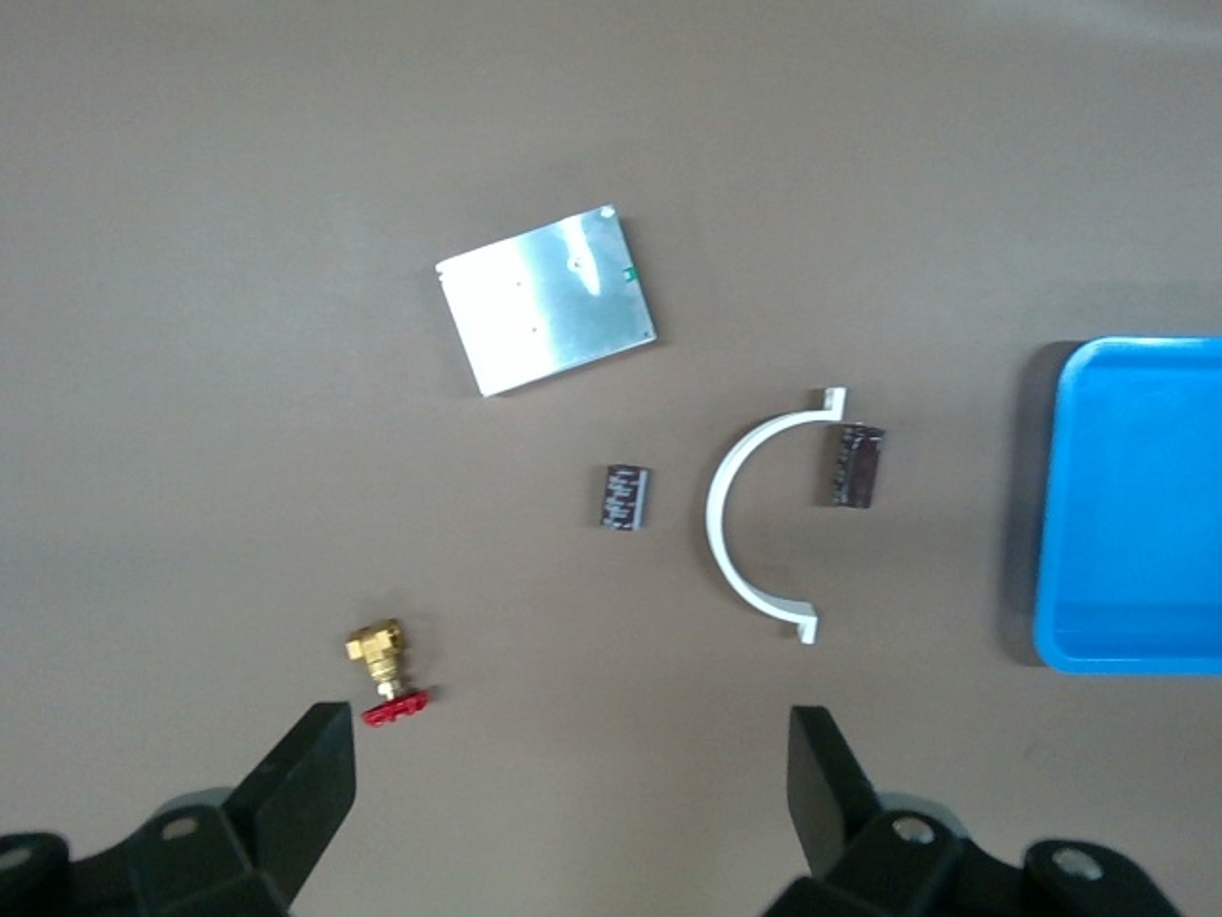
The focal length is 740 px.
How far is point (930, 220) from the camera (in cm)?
55.6
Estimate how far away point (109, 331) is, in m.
0.551
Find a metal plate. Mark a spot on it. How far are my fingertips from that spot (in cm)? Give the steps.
Where the fingertips would meet: pixel (570, 746), depth ≈ 16.4 cm
Metal plate: pixel (545, 300), depth ≈ 52.1 cm
Ahead = object depth - fingertip depth = 52.1 - 16.4 = 35.7 cm
Right of the fingertips ≈ -4.0 cm
Down from the fingertips ≈ -17.9 cm
Distance = √(ahead² + right² + down²) = √(35.7² + (-4.0)² + (-17.9)²) = 40.1 cm
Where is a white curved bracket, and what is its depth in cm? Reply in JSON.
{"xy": [787, 610], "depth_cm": 57.3}
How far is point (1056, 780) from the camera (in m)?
0.625
